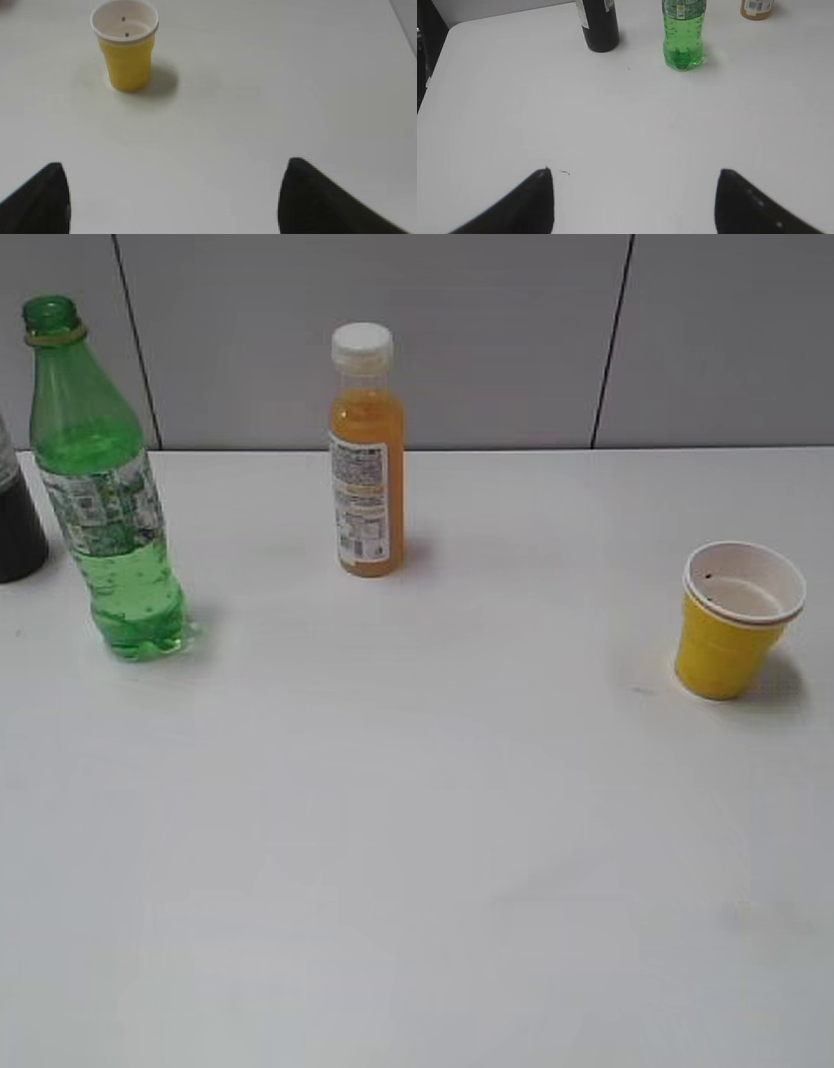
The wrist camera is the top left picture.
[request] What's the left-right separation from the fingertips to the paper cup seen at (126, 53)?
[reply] It comes to 4.7 cm left.
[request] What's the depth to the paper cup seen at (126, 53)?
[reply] Approximately 40.8 cm.
